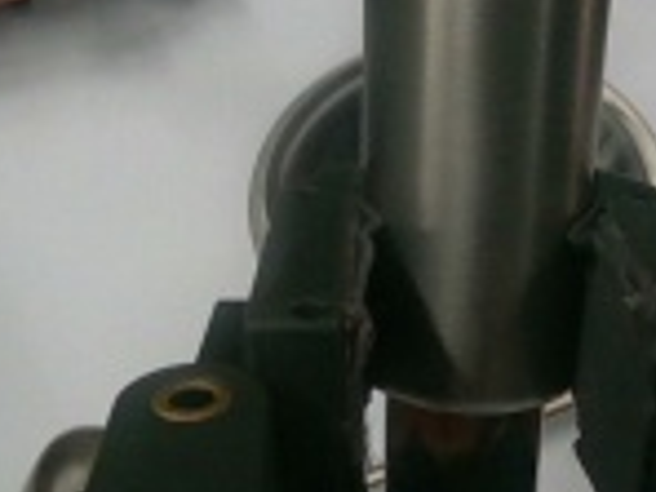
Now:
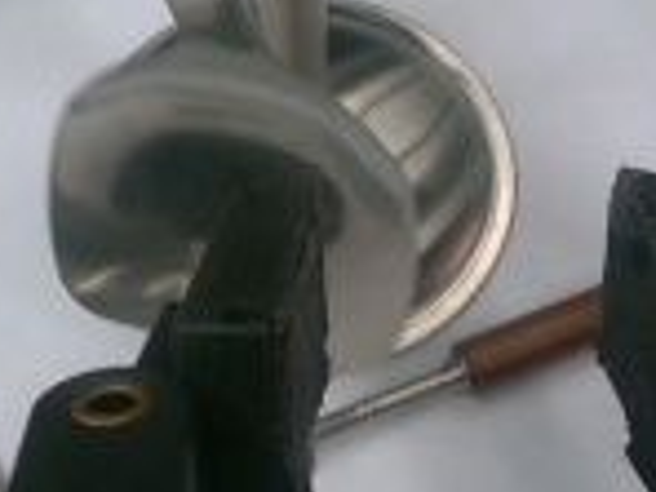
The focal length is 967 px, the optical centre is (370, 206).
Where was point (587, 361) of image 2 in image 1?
out of view
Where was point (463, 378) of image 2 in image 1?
hidden
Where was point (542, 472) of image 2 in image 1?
out of view
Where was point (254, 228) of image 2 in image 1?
on the gripper
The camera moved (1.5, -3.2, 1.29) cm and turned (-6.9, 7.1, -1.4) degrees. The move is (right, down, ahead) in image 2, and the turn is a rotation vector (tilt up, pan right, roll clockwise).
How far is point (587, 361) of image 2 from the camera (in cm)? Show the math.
In image 1: out of view, so can't triangulate
Depth: about 30.3 cm
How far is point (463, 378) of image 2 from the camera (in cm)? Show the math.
In image 1: hidden, so can't triangulate
Depth: about 28.6 cm
